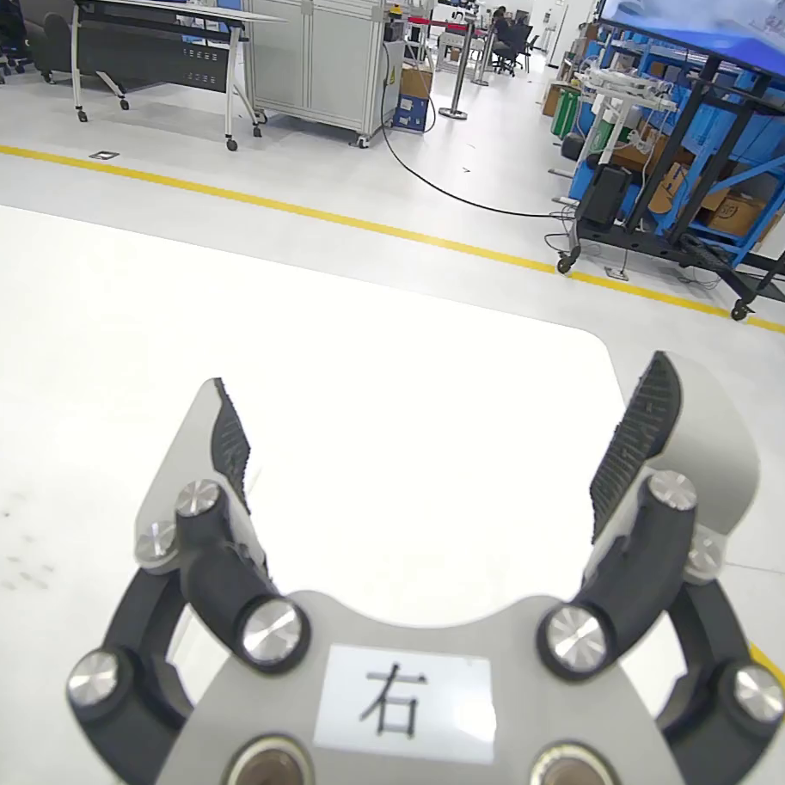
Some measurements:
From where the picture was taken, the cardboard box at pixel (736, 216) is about 254.8cm away.
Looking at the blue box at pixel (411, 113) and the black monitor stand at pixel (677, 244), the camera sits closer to the black monitor stand.
